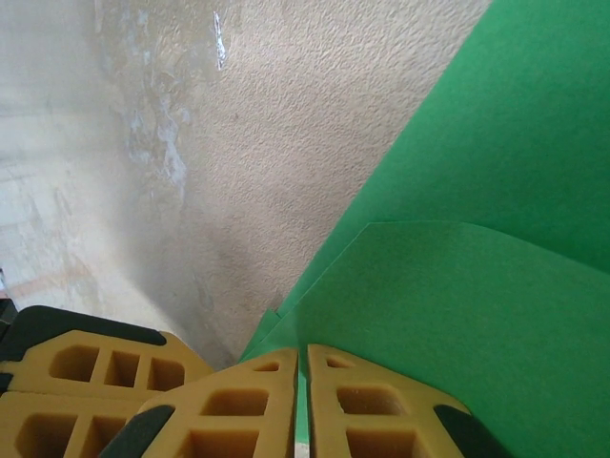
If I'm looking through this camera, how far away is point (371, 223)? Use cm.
7.0
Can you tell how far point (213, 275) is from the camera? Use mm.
119
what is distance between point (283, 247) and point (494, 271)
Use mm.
49
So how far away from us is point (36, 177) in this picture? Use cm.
25.3
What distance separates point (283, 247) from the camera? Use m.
0.092
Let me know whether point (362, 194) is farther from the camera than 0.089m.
no
